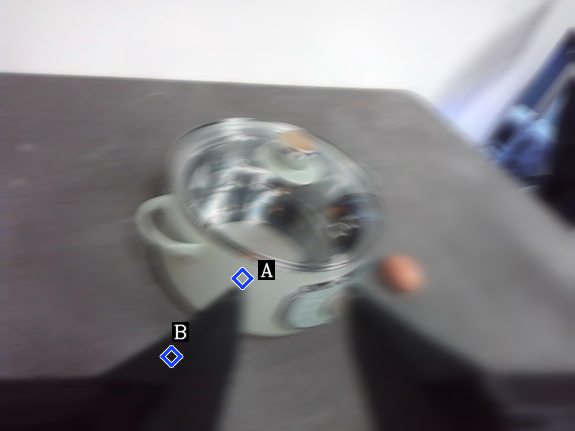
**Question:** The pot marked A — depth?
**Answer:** ~37.0 cm

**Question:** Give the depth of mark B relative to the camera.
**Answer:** ~8.6 cm

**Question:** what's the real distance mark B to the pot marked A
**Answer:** ~28.7 cm

